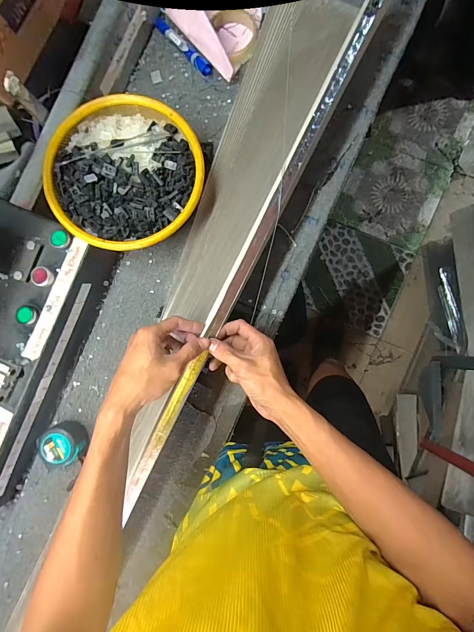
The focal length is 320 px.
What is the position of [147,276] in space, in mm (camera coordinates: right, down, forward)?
(-153, -68, 556)

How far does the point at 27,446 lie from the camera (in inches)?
20.94

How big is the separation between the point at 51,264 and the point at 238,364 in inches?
12.42

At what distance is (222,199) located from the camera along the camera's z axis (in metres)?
0.528

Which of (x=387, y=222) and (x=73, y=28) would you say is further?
(x=387, y=222)

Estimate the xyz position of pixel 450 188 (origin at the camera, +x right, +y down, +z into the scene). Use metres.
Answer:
(0.908, -0.542, 1.383)

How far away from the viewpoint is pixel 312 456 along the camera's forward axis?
0.382 m

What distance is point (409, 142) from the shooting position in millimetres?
1392

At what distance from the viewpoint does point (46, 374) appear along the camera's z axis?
0.501 metres

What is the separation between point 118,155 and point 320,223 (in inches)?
13.07

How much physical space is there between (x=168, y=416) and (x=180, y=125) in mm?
427

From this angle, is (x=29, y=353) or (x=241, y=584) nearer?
(x=241, y=584)

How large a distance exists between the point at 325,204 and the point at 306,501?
1.411ft

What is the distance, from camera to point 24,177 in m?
0.507

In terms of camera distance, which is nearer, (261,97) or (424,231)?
(261,97)

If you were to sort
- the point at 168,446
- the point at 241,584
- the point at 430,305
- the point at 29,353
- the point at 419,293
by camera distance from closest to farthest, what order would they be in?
the point at 241,584
the point at 29,353
the point at 168,446
the point at 430,305
the point at 419,293

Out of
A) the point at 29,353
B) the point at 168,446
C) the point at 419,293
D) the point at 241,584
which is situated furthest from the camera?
the point at 419,293

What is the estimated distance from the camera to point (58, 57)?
21.81 inches

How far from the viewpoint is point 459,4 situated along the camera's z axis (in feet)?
3.952

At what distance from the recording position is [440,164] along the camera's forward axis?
54.15 inches

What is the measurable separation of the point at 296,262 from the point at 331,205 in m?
0.110

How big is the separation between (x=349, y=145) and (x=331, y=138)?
0.103 feet

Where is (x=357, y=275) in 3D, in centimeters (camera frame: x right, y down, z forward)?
(52.5, -17.7, 141.5)
